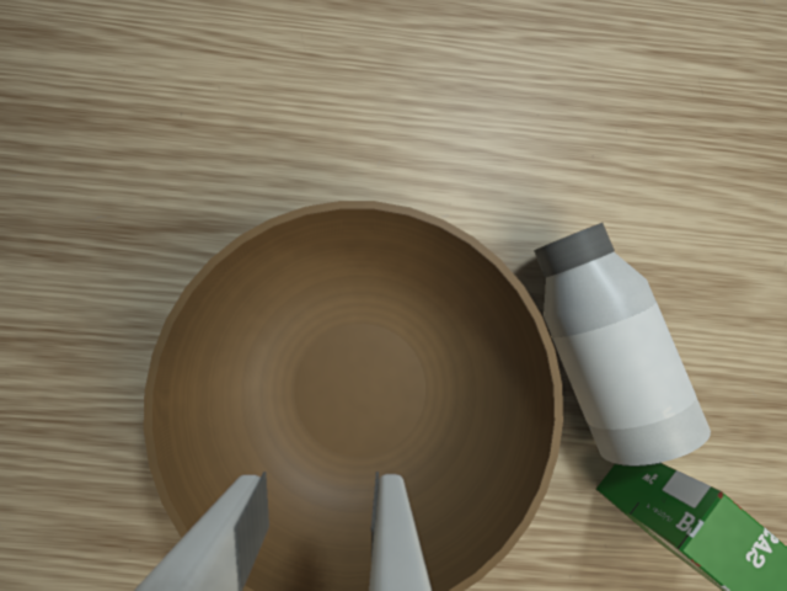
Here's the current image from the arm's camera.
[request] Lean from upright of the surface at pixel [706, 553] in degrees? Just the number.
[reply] 90
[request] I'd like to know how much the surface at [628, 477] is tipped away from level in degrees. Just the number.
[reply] 90
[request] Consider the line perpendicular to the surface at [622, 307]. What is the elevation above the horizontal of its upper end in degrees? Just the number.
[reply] 88
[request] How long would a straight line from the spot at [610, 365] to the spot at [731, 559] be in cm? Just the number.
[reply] 7.3
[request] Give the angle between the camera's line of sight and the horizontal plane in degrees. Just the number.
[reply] 85
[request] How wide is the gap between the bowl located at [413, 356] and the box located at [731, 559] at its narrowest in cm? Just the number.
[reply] 4.3
